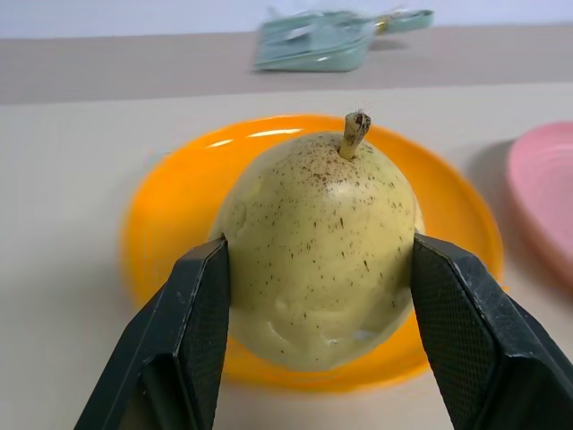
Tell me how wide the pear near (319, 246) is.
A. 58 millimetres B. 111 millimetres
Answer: A
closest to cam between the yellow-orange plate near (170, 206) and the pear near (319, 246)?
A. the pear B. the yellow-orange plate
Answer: A
